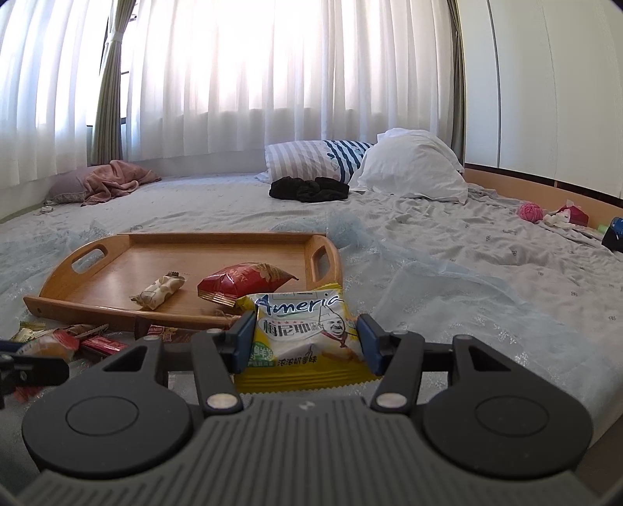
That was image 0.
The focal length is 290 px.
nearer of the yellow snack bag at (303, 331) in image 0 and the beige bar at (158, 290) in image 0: The yellow snack bag
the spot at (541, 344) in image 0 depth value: 0.197 meters
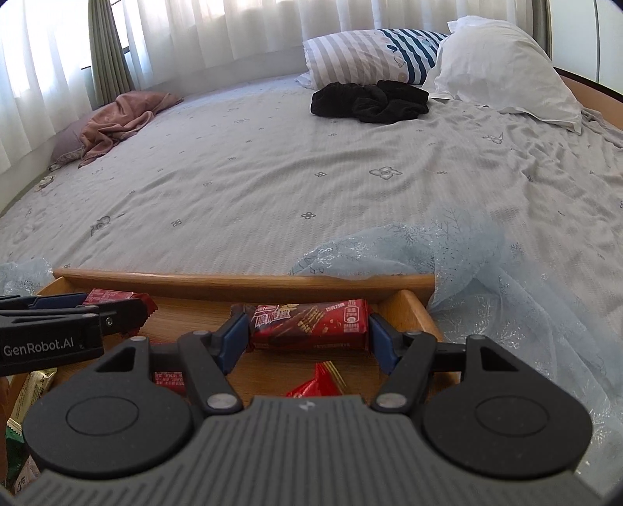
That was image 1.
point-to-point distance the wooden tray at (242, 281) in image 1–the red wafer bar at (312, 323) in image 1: 0.070 meters
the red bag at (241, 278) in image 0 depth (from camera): 0.264 meters
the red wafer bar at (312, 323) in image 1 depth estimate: 0.136 meters
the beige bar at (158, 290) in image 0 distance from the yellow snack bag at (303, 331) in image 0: 0.202 meters
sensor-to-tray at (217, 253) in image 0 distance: 0.411 meters
